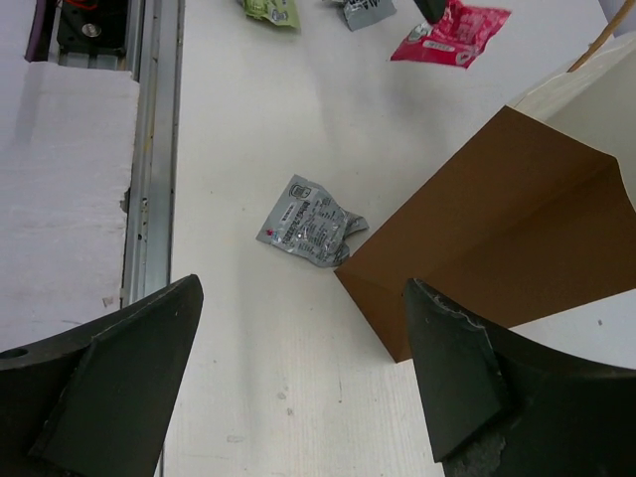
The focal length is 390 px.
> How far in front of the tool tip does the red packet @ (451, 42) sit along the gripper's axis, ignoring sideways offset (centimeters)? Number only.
29.3
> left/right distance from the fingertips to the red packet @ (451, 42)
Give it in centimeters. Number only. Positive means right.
12.8
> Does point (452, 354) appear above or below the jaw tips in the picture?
below
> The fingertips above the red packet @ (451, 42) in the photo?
no
